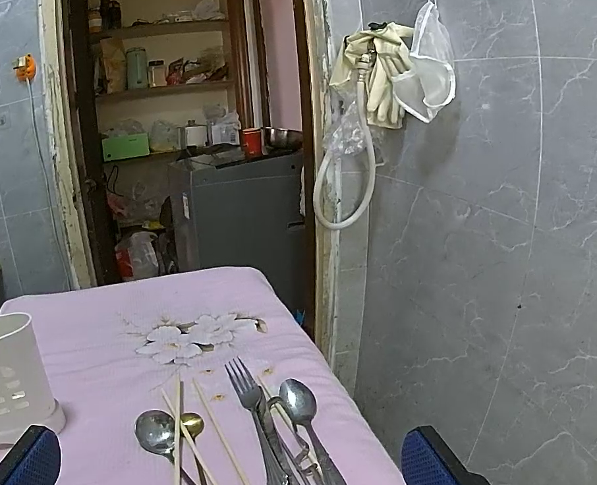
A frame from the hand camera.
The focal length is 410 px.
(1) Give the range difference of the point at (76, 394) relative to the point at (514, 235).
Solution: About -27.8 centimeters.
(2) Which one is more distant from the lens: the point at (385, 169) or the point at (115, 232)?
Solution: Probably the point at (115, 232).
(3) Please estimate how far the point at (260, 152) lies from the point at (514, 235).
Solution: That's roughly 109.9 centimeters.
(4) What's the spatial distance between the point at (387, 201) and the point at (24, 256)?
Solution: roughly 98.9 centimeters
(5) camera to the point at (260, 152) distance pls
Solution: Depth: 157.6 centimeters.
